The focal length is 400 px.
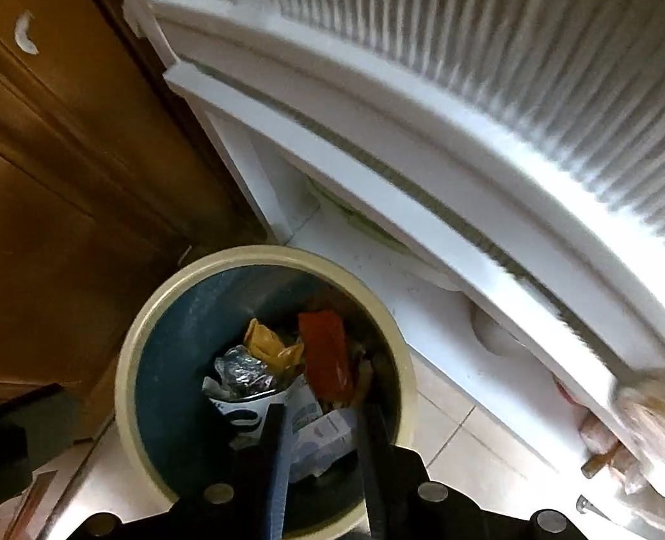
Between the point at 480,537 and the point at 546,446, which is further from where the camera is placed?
the point at 546,446

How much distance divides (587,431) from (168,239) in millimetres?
460

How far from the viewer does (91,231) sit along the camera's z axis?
27.9cm

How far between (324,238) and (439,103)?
34.8 centimetres

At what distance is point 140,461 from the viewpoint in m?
0.252

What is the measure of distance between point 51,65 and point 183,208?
0.213 meters

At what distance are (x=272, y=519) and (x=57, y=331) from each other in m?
0.336

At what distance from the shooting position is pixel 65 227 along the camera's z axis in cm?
25.1

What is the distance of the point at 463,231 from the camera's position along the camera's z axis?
0.364 feet

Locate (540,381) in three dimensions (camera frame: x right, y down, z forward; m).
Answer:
(0.207, 0.104, 0.343)

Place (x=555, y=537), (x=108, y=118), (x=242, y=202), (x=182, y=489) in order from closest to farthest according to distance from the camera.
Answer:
1. (x=555, y=537)
2. (x=108, y=118)
3. (x=182, y=489)
4. (x=242, y=202)

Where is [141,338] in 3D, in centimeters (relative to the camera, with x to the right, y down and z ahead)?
(-15.6, 5.3, 29.4)

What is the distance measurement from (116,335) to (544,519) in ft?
1.434

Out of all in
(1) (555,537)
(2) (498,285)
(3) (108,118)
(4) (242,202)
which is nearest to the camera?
(1) (555,537)

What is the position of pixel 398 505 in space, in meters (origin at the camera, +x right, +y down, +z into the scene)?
(0.014, 0.049, 0.072)

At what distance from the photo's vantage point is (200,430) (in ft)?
1.222

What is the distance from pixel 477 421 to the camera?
44.2 cm

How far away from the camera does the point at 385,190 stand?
0.380ft

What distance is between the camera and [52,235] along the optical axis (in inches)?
9.56

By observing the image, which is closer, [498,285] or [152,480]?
[498,285]

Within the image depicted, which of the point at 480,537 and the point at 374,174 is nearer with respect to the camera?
the point at 480,537

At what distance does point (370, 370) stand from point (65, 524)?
1.858 feet

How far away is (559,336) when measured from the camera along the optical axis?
0.099 m
